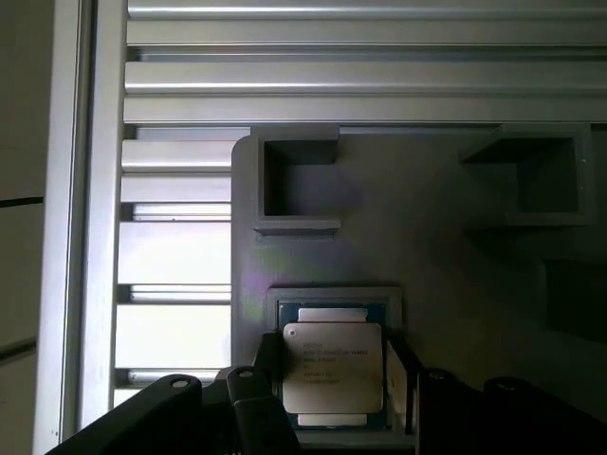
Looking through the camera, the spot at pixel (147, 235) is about 18.0 cm away.
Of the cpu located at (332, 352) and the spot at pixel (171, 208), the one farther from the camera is the spot at pixel (171, 208).
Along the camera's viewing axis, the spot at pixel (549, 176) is 15.2 cm out.
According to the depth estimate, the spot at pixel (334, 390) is 15.5 cm from the camera.
